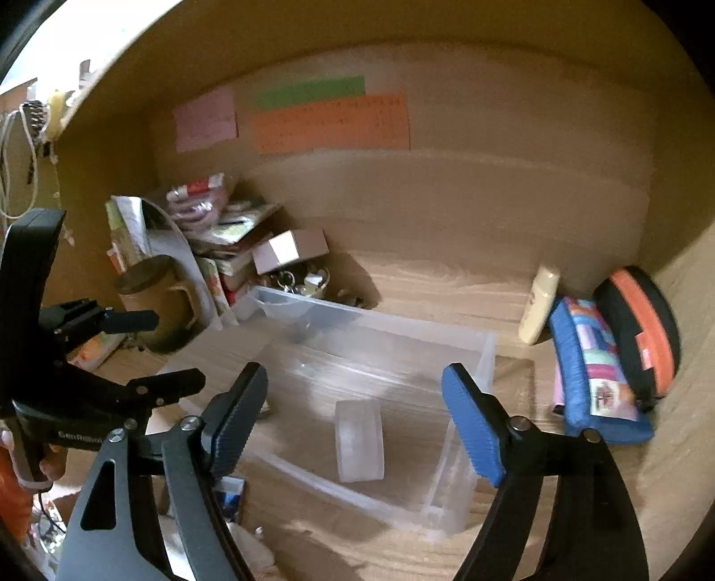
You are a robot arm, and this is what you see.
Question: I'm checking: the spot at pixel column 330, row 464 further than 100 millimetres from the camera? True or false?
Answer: true

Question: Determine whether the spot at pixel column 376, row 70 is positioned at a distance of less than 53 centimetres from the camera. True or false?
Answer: true

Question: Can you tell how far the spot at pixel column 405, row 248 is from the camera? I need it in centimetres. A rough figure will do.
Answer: Around 34 centimetres.

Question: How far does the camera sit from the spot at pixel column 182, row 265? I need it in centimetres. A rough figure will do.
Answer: It's roughly 31 centimetres from the lens.

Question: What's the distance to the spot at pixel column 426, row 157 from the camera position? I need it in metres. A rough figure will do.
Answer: I'd estimate 0.27 metres.

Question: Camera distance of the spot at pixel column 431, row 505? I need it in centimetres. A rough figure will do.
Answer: Close to 16 centimetres.

